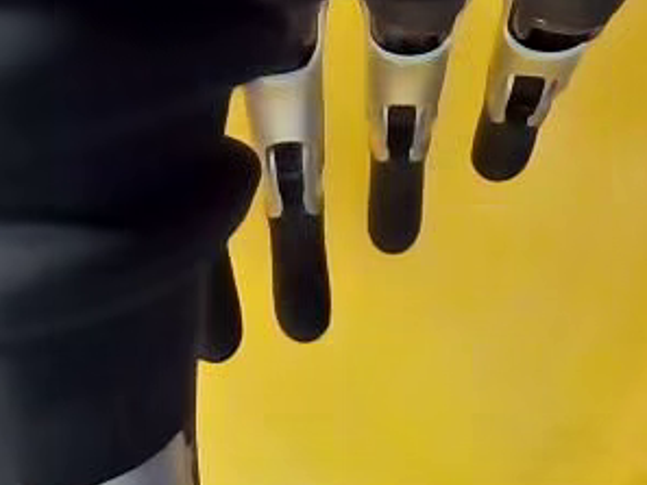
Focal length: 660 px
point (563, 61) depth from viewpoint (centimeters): 11.9
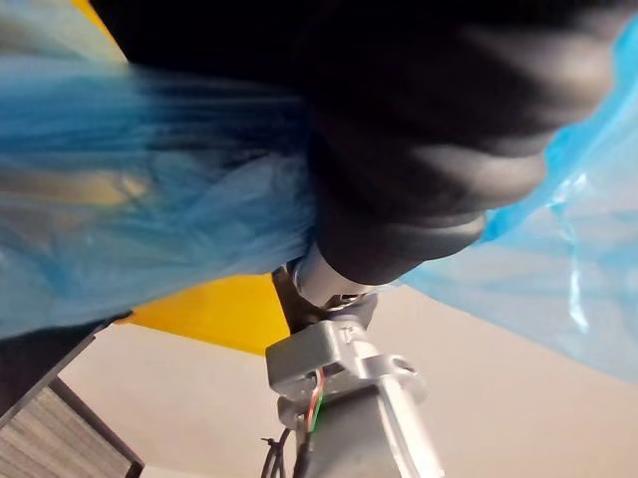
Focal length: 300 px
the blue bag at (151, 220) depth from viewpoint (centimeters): 10.5
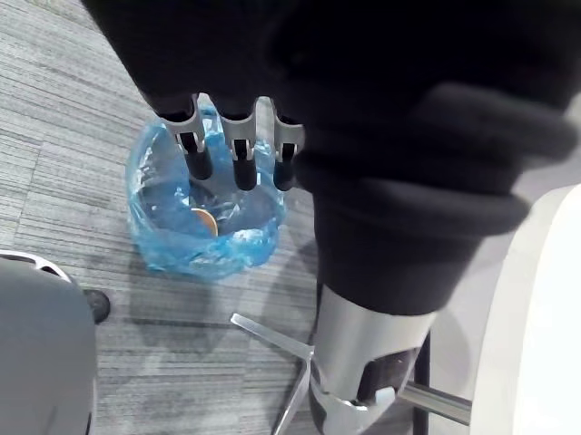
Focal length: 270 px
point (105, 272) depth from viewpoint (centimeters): 49.4
